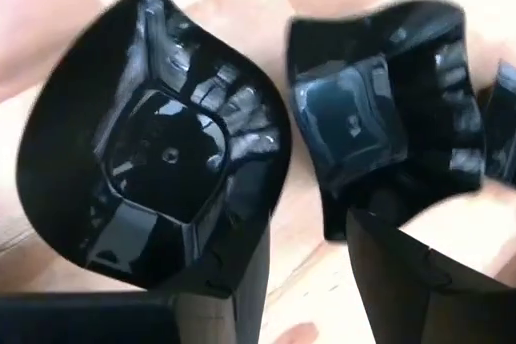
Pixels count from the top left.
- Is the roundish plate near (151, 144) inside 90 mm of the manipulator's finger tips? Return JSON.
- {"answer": true}
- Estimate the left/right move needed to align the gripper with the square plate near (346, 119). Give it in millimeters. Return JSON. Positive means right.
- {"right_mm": 12}
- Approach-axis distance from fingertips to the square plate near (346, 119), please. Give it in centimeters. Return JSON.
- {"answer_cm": 1.9}
